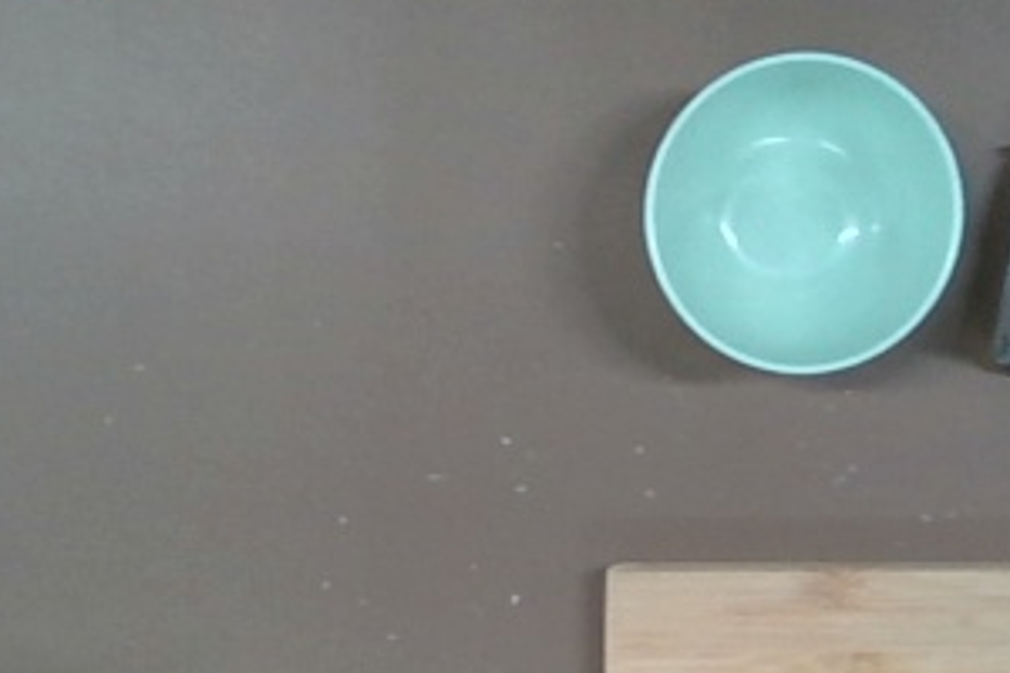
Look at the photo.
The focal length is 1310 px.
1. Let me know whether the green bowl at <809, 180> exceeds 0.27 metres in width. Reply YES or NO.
NO
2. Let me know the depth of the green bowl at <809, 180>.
Its depth is about 52.8 centimetres.
